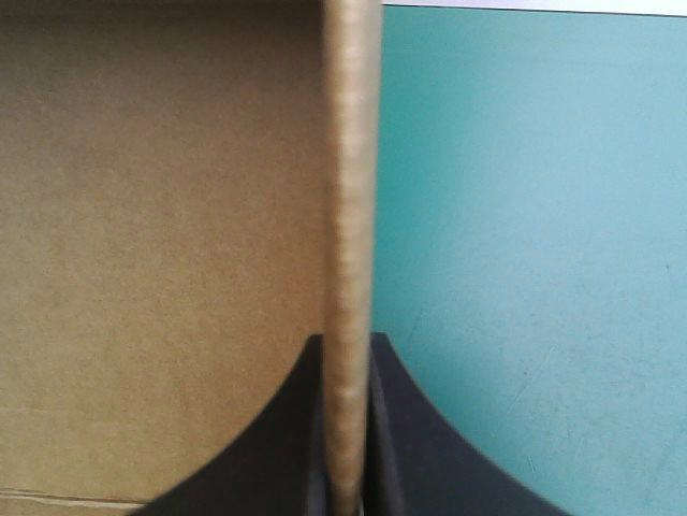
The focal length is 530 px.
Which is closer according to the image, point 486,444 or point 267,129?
point 267,129

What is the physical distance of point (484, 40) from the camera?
469 mm

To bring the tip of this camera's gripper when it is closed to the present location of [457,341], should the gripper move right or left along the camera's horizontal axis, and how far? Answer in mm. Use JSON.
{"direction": "right", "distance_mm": 79}

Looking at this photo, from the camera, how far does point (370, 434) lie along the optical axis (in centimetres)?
8.7

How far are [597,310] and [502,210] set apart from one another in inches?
3.76

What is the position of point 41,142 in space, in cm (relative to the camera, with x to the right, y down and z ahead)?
(-9.9, -3.0, 17.6)

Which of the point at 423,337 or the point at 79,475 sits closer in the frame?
the point at 79,475

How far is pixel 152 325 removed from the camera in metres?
0.186

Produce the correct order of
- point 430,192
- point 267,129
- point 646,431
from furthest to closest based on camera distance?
point 430,192 → point 646,431 → point 267,129

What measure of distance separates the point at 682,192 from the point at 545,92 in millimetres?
127

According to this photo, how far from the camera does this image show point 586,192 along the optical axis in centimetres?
38.9

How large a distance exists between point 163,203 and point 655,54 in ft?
1.348

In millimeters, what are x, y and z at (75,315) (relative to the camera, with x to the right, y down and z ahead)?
(-94, 29, 188)

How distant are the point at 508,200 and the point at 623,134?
9.7cm

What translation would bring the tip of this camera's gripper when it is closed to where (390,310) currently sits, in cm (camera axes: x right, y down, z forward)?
(3.4, 2.5, 27.2)

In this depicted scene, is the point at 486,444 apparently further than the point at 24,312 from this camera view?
Yes

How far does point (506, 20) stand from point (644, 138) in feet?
0.526

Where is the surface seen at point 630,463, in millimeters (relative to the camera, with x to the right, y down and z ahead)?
(170, 136, 315)

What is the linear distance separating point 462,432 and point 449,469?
0.301 meters

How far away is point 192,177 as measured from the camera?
0.173 metres

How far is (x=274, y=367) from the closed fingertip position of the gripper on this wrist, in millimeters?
69

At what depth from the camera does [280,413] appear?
0.085 meters

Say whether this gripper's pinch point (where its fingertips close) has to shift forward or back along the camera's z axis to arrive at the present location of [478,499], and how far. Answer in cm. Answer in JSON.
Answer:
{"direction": "back", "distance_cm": 6.0}

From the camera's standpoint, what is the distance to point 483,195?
411mm

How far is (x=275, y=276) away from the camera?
177 mm

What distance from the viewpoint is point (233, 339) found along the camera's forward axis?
18.4cm

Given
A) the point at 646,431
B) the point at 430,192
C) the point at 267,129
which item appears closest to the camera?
the point at 267,129
